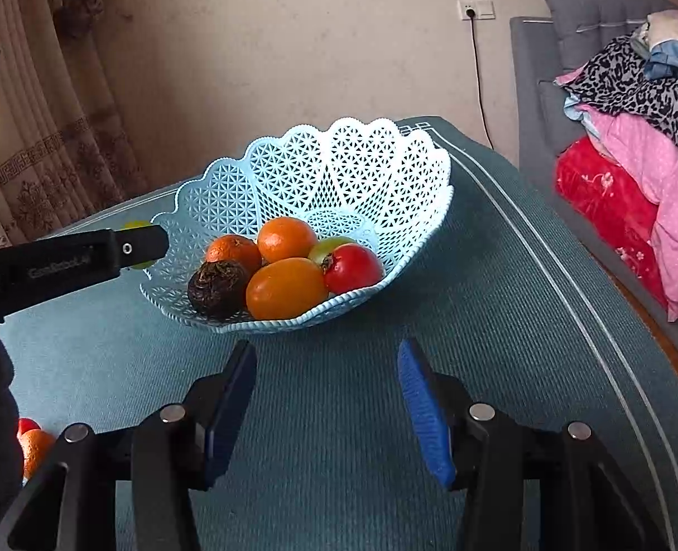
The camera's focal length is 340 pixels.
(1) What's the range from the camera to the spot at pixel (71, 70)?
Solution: 79.9 cm.
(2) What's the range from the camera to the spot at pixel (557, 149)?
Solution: 118.3 cm.
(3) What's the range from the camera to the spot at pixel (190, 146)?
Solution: 127.6 cm.
